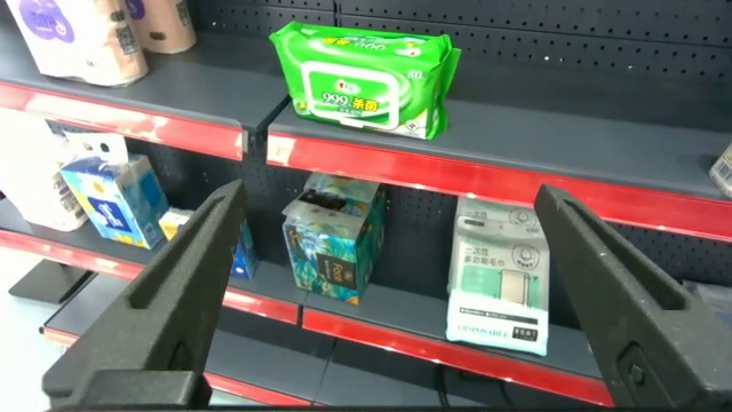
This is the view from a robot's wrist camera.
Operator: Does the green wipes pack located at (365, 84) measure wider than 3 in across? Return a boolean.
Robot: true
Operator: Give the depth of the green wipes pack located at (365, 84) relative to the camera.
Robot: 39.3 cm
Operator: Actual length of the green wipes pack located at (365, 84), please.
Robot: 18.6 cm
